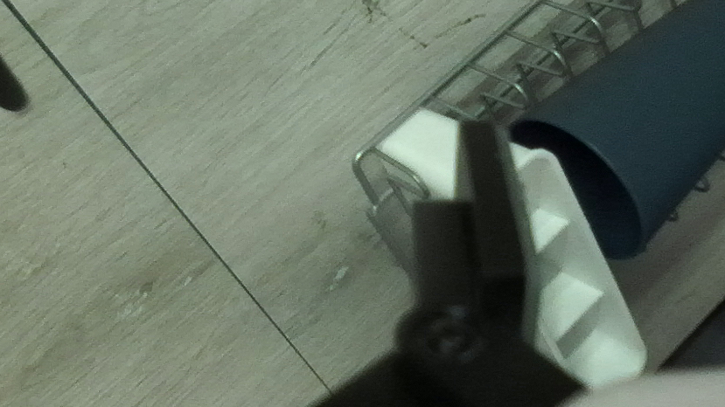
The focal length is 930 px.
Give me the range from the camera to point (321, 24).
17.1 in or so.
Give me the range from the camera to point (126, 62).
15.6 in or so.
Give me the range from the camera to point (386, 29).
17.9 in or so.
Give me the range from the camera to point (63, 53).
15.0 in or so.
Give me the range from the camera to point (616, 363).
18.9 in or so.
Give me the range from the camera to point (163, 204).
16.8 in or so.
